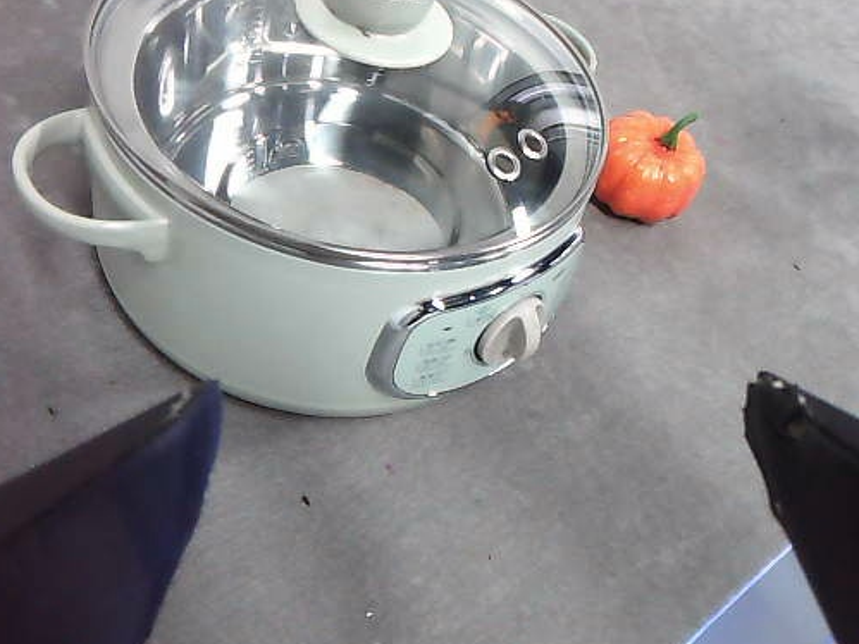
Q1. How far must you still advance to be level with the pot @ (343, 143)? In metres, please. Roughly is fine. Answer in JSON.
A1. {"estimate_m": 0.37}

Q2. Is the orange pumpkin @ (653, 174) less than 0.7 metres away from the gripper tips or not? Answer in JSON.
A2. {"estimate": true}

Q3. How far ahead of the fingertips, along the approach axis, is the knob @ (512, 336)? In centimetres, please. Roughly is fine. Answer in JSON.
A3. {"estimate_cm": 20}

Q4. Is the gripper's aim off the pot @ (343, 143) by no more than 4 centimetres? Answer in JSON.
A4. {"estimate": false}

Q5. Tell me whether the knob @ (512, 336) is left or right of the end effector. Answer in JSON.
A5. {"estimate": "right"}

